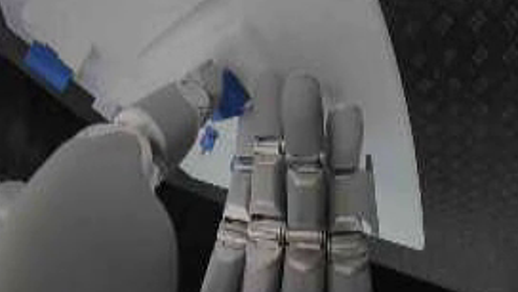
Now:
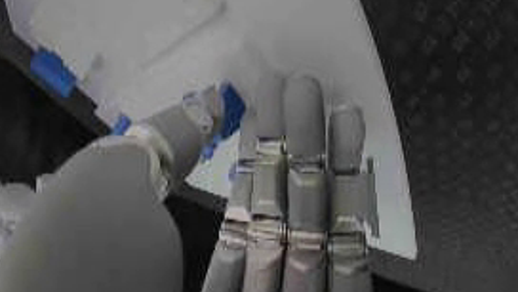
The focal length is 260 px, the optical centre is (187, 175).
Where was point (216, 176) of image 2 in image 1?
[214, 162]
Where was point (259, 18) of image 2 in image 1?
out of view
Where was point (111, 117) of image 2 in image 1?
[109, 110]
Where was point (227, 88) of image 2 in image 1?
[226, 72]
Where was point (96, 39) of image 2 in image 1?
[89, 29]
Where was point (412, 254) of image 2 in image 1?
[419, 244]
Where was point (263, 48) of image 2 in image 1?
[265, 30]
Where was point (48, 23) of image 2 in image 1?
[41, 16]
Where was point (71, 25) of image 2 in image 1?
[64, 16]
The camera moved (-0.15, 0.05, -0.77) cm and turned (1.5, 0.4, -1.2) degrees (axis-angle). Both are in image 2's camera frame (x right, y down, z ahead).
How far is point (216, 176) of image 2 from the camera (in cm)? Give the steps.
In image 1: (214, 162)
Lens distortion: small
Corrected for the turn = (214, 162) rotated by (-1.5, -0.4, 1.2) degrees = (212, 169)
Parallax in y = 169 - 176 = -7 px, too small to triangulate
Depth ≈ 32.3 cm
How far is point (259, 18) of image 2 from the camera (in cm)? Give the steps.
In image 1: out of view, so can't triangulate
Depth ≈ 10.1 cm
